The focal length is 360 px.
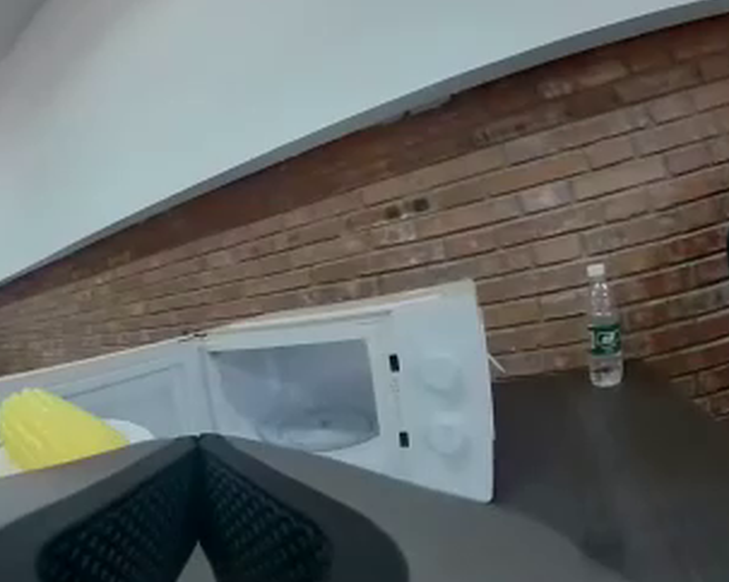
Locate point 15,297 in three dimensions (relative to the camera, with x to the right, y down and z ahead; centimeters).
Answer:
(-224.8, 9.2, 165.2)

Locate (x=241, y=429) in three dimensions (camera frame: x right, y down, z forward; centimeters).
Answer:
(-21.0, 26.2, 63.1)

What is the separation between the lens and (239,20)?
876 millimetres

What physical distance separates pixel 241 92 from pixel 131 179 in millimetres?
537

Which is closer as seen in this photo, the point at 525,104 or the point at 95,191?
the point at 525,104

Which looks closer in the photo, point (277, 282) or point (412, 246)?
point (412, 246)

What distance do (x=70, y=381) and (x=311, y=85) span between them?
0.853 meters

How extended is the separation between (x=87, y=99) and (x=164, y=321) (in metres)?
1.042

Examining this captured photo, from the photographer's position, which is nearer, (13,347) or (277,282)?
(277,282)

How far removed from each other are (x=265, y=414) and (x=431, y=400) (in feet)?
1.209

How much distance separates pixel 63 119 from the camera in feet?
3.818

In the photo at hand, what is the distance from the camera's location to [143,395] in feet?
1.518

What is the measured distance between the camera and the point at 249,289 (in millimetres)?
1112

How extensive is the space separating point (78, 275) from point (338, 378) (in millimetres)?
1466

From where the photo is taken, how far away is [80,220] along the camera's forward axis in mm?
1166

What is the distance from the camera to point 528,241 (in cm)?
89.4

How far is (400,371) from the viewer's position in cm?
48.8

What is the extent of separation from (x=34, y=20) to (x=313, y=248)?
7.546ft

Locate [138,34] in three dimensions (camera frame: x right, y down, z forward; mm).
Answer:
(-767, -990, 988)

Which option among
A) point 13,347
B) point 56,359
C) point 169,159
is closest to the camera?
point 169,159

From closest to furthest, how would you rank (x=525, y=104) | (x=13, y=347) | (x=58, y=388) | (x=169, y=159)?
1. (x=58, y=388)
2. (x=525, y=104)
3. (x=169, y=159)
4. (x=13, y=347)

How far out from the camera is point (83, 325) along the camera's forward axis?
1.408m

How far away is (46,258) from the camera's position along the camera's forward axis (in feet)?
4.274
